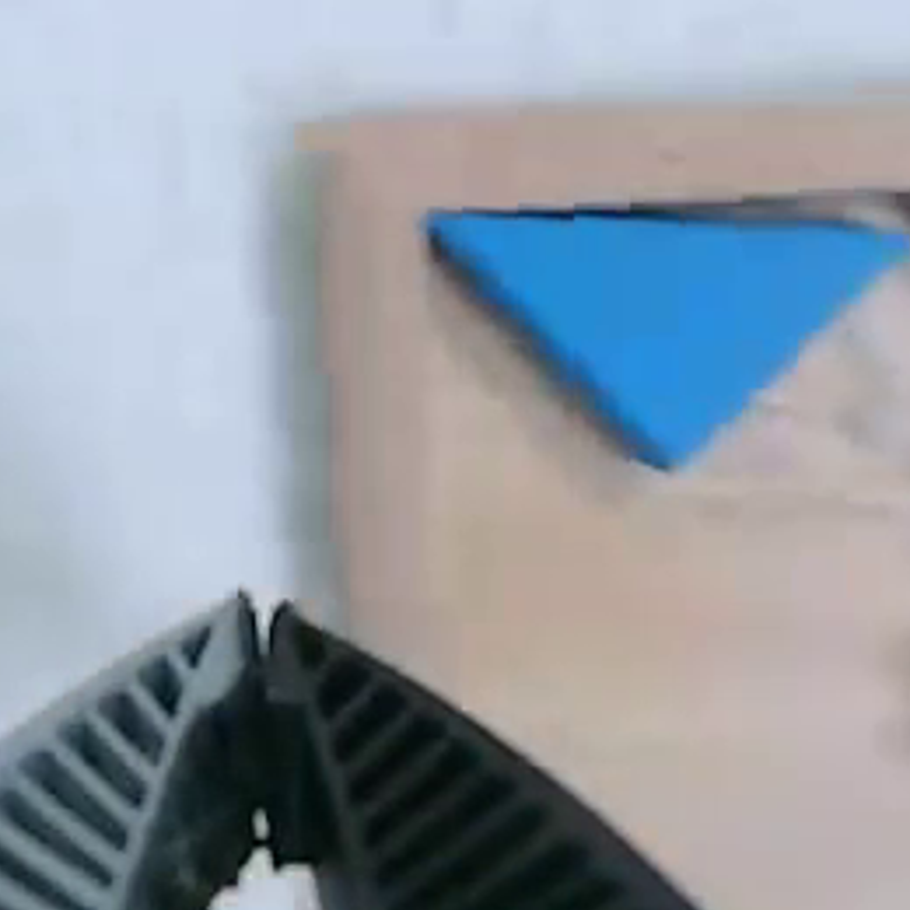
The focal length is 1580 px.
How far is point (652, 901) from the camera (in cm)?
9.3
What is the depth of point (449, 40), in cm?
16.1
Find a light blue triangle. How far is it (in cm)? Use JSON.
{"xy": [666, 320], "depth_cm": 15.1}
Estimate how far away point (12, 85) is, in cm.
16.2
